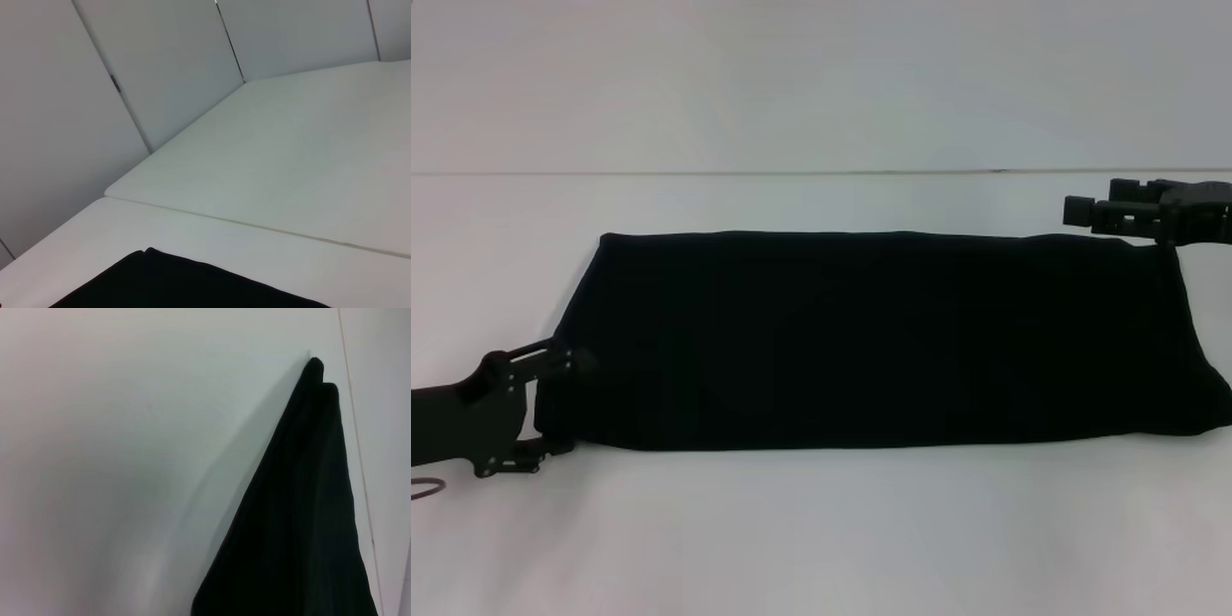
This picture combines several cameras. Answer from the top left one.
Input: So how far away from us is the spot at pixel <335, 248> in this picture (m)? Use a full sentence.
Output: From the viewpoint of this photo, the spot at pixel <335, 248> is 0.446 m away.
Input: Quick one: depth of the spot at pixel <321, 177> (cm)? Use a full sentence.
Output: The range from the camera to the spot at pixel <321, 177> is 58.5 cm.
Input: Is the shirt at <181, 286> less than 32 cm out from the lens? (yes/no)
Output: no
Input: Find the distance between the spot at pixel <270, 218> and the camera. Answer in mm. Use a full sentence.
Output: The spot at pixel <270, 218> lies at roughly 544 mm from the camera.
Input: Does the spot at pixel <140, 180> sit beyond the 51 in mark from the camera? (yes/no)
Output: no
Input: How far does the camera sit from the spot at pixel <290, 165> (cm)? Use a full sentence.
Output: The depth of the spot at pixel <290, 165> is 65.2 cm.
